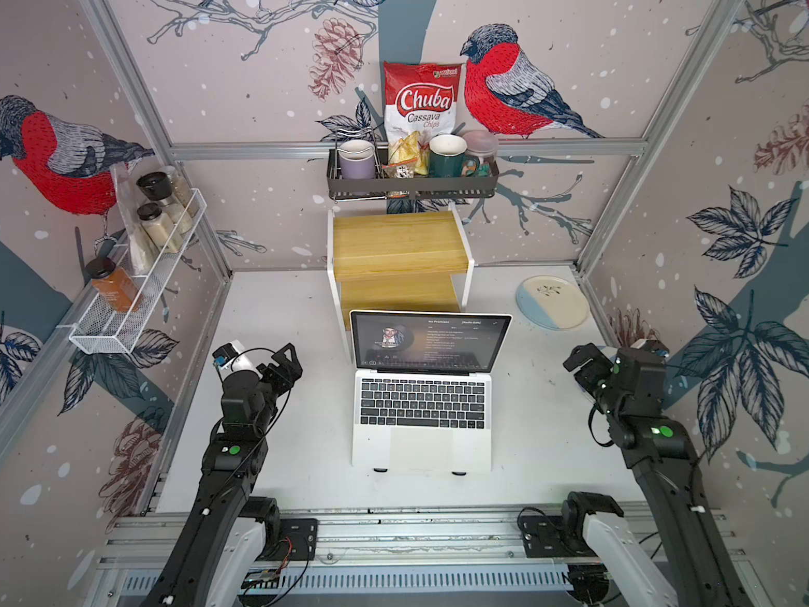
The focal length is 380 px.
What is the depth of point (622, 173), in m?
1.021
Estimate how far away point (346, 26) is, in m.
0.785
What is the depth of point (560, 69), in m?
0.847
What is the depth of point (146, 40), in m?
0.783
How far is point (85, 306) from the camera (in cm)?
67.2
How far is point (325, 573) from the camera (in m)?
0.715
